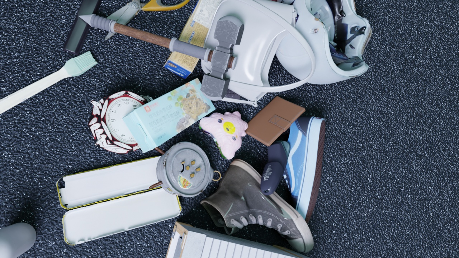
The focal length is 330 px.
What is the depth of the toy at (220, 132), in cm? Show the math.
Edges: (203, 117), (234, 156)
Actual size parallel to the image plane ≈ 10.4 cm
Size in pixels = √((234 - 203)² + (156 - 117)²) = 50 px
Depth = focal length × actual size / size in pixels = 330 × 10.4 / 50 = 68.6 cm
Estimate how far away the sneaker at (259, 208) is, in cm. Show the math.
Edges: (228, 167), (310, 250)
Actual size parallel to the image plane ≈ 23.1 cm
Size in pixels = √((310 - 228)² + (250 - 167)²) = 117 px
Depth = focal length × actual size / size in pixels = 330 × 23.1 / 117 = 65.2 cm
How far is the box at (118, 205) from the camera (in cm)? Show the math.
Edges: (62, 223), (178, 197)
Actual size parallel to the image plane ≈ 22.3 cm
Size in pixels = √((178 - 62)² + (223 - 197)²) = 119 px
Depth = focal length × actual size / size in pixels = 330 × 22.3 / 119 = 61.8 cm
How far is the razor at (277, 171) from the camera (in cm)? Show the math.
Edges: (281, 140), (268, 195)
Actual size parallel to the image plane ≈ 11.0 cm
Size in pixels = √((281 - 268)² + (195 - 140)²) = 57 px
Depth = focal length × actual size / size in pixels = 330 × 11.0 / 57 = 63.7 cm
